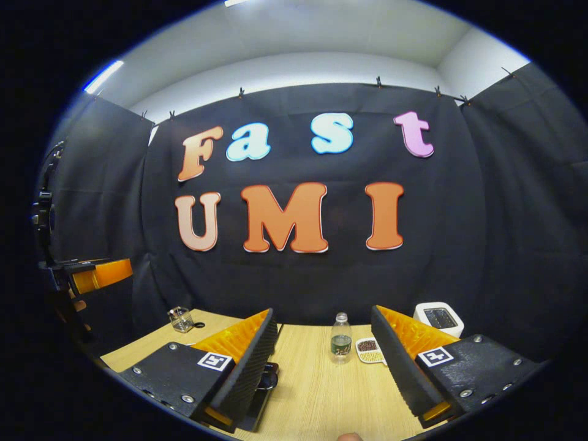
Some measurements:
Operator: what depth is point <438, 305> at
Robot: Point <438, 305> has a depth from the camera of 16.9 inches.
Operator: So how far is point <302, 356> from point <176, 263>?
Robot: Point <302, 356> and point <176, 263> sit about 30.5 inches from each other.
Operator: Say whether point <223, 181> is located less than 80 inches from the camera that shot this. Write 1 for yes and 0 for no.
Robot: 1
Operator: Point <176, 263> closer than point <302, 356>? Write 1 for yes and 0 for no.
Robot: 0
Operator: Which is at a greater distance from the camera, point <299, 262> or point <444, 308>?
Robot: Of the two, point <299, 262> and point <444, 308>, the farther is point <299, 262>.
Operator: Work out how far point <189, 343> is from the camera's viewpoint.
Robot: Relative to the camera, point <189, 343> sits at a depth of 19.7 inches.
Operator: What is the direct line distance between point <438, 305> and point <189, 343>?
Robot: The Euclidean distance from point <438, 305> to point <189, 343> measures 34.2 inches.
